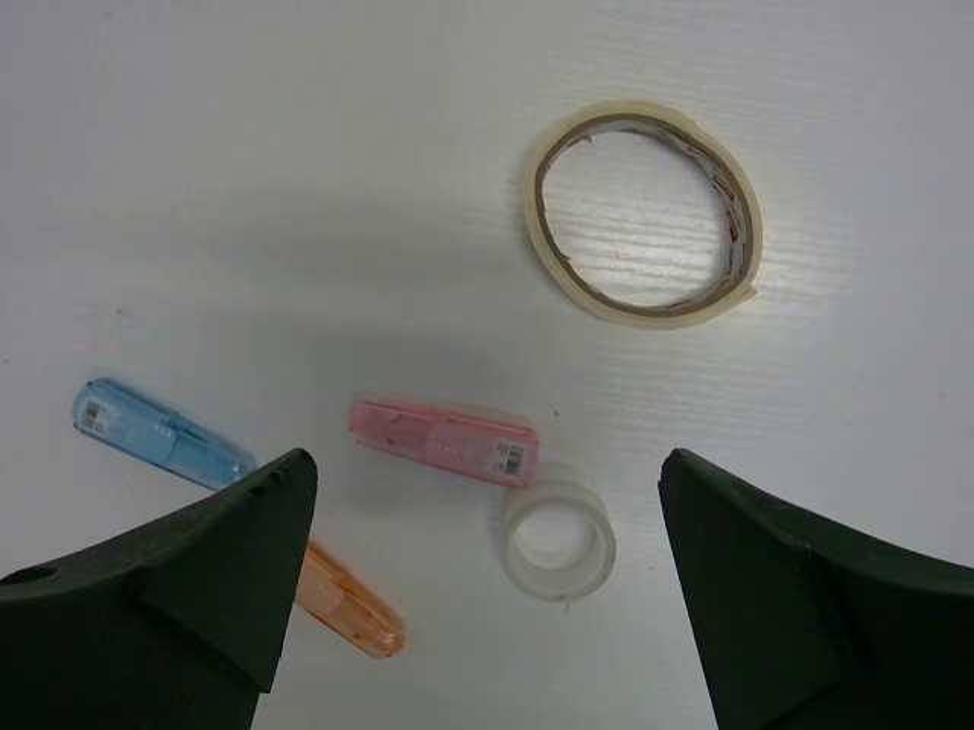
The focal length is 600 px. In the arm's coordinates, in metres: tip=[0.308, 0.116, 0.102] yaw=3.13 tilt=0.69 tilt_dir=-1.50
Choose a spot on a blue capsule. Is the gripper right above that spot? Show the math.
Blue capsule: at (159, 435)
Spot straight below the gripper: (508, 383)
Error right in the image ≈ -0.154 m
Error up in the image ≈ -0.021 m
Image right, in the arm's axes = (cos(yaw), sin(yaw)) = (cos(3.13), sin(3.13)) = (-1.000, 0.012)
Image up, in the arm's axes = (-sin(yaw), cos(yaw)) = (-0.012, -1.000)
Move = error right · image right + error up · image up = -0.154 · (-1.000, 0.012) + (-0.021) · (-0.012, -1.000) = (0.154, 0.019) m
Target = tip + move = (0.308, 0.116) + (0.154, 0.019) = (0.462, 0.135) m
Distance to move = √(0.154² + 0.019²) = 0.155 m
Lined up (within 0.02 m)? 0.155 ≥ 0.02, so no
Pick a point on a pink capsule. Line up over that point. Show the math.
Pink capsule: at (442, 437)
Spot straight below the gripper: (508, 383)
Error right in the image ≈ -0.028 m
Error up in the image ≈ -0.021 m
Image right, in the arm's axes = (cos(yaw), sin(yaw)) = (cos(3.13), sin(3.13)) = (-1.000, 0.012)
Image up, in the arm's axes = (-sin(yaw), cos(yaw)) = (-0.012, -1.000)
Move = error right · image right + error up · image up = -0.028 · (-1.000, 0.012) + (-0.021) · (-0.012, -1.000) = (0.028, 0.021) m
Target = tip + move = (0.308, 0.116) + (0.028, 0.021) = (0.336, 0.137) m
Distance to move = √(0.028² + 0.021²) = 0.035 m
Lined up before the move (within 0.02 m)? 0.035 ≥ 0.02, so no
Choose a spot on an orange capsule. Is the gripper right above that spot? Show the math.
Orange capsule: at (352, 601)
Spot straight below the gripper: (508, 383)
Error right in the image ≈ -0.073 m
Error up in the image ≈ -0.101 m
Image right, in the arm's axes = (cos(yaw), sin(yaw)) = (cos(3.13), sin(3.13)) = (-1.000, 0.012)
Image up, in the arm's axes = (-sin(yaw), cos(yaw)) = (-0.012, -1.000)
Move = error right · image right + error up · image up = -0.073 · (-1.000, 0.012) + (-0.101) · (-0.012, -1.000) = (0.074, 0.100) m
Target = tip + move = (0.308, 0.116) + (0.074, 0.100) = (0.382, 0.216) m
Distance to move = √(0.074² + 0.100²) = 0.124 m
Lined up (within 0.02 m)? 0.124 ≥ 0.02, so no
